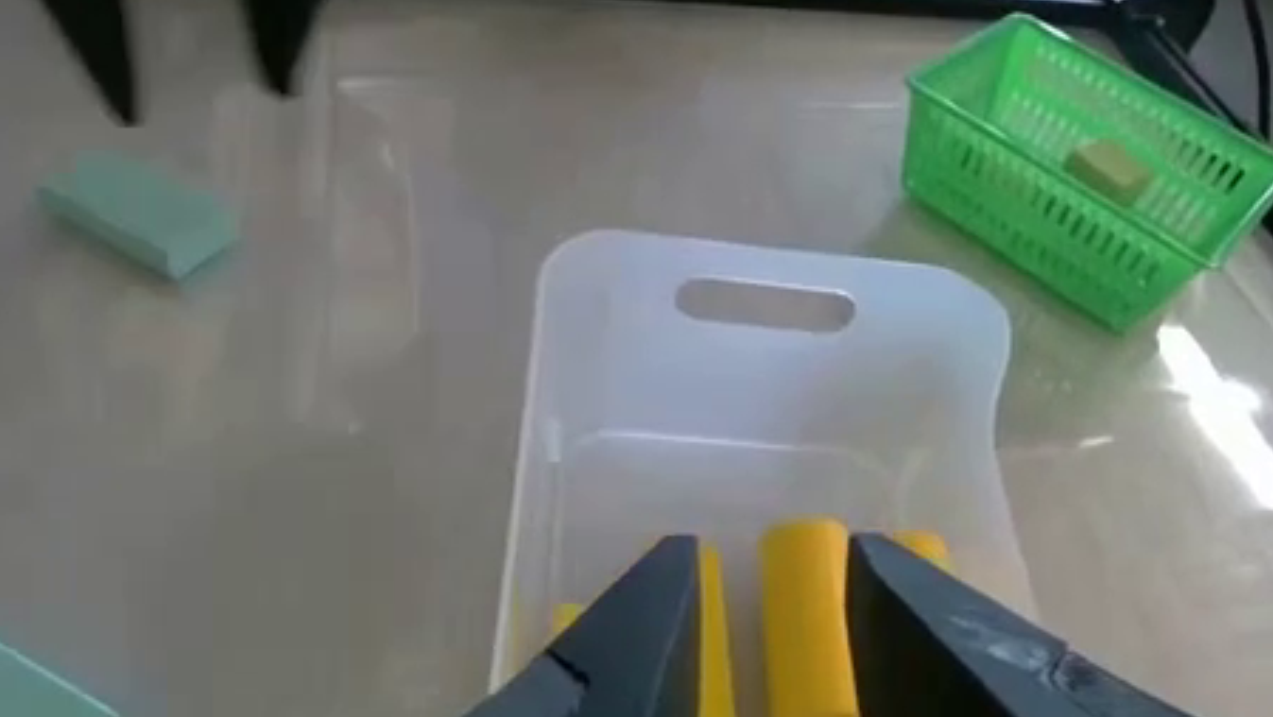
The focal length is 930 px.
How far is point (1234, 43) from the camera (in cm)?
262.1
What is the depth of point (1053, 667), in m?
0.073
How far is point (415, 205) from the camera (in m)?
0.377
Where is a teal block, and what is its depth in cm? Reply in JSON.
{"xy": [117, 196], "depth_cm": 33.7}
